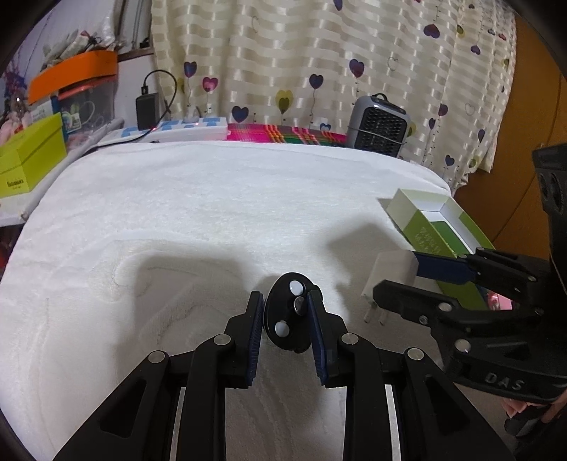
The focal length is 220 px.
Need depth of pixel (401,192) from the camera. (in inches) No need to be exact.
approx. 9 inches
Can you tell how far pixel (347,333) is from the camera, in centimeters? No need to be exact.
approx. 8 centimeters
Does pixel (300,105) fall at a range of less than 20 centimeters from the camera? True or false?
false
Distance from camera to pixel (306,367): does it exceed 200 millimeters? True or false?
false
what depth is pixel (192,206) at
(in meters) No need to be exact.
approx. 0.19 meters
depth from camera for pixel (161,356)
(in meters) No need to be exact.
approx. 0.06 meters
